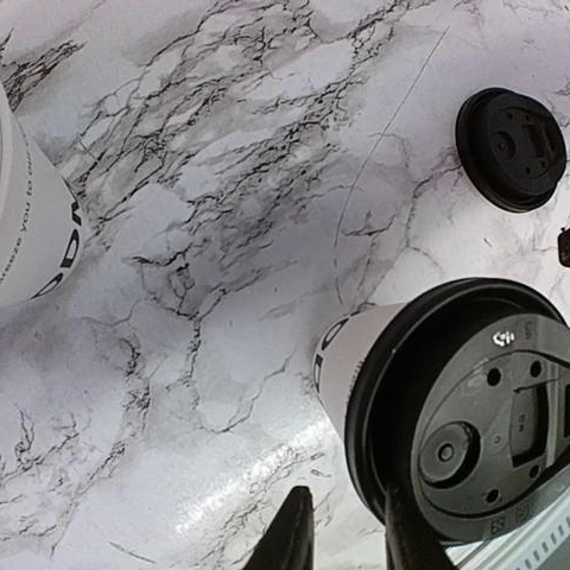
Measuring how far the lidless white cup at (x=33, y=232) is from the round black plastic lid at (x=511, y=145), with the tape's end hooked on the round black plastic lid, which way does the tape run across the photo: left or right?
left
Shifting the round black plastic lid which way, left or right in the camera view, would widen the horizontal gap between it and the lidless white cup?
right
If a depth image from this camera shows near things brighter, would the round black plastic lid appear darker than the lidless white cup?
yes
